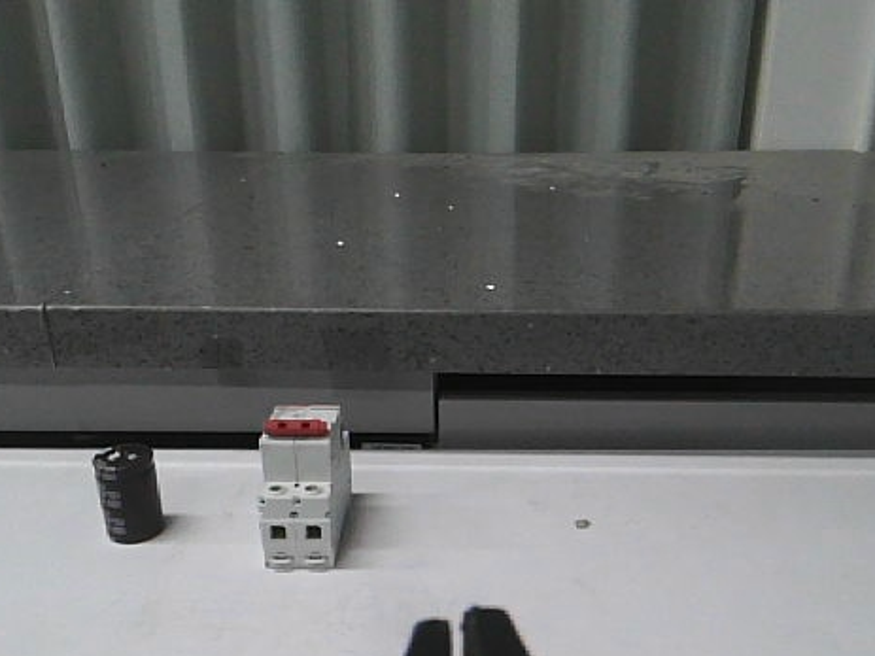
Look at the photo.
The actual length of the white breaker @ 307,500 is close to 83 mm.
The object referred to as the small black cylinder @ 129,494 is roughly 54 mm long.
